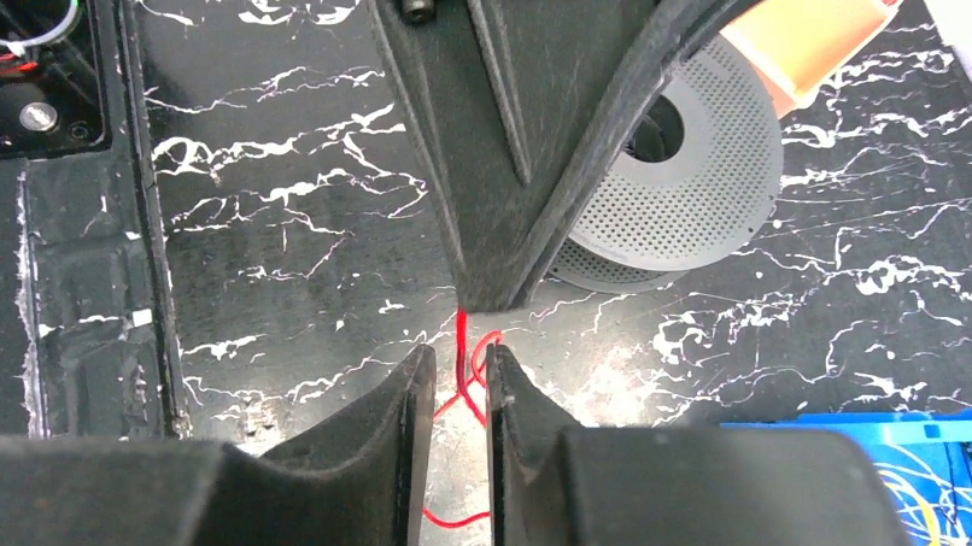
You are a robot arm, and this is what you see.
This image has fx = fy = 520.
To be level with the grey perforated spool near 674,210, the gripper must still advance 0.166m.
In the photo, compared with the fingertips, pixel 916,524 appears lower.
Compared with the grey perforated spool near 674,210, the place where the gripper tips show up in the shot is lower.
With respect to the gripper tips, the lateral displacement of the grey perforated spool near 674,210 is 0.128m to the right.
